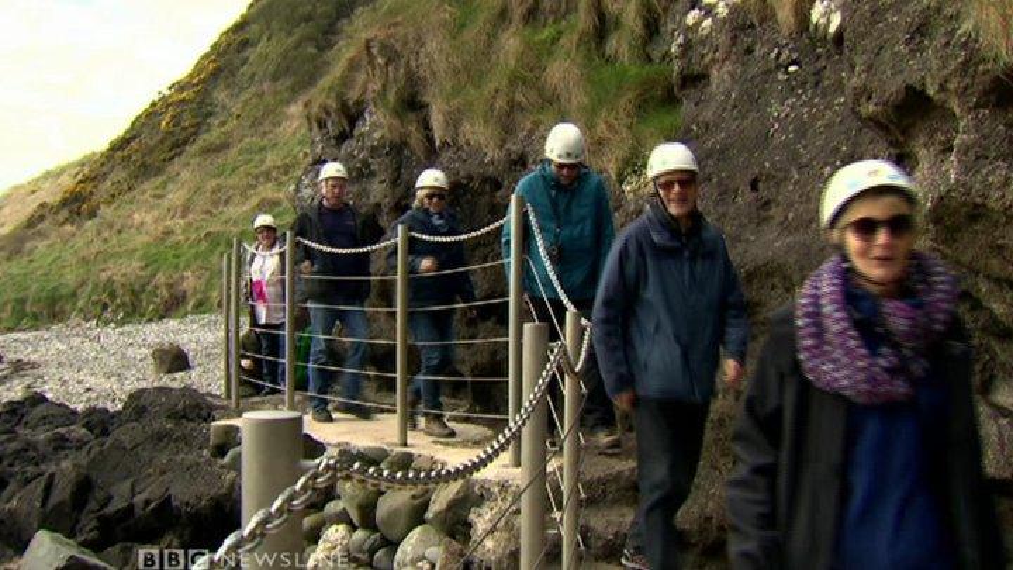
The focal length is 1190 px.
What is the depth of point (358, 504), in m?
7.090
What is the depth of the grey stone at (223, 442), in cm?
921.1
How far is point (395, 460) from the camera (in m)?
7.322
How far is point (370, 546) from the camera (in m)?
6.938
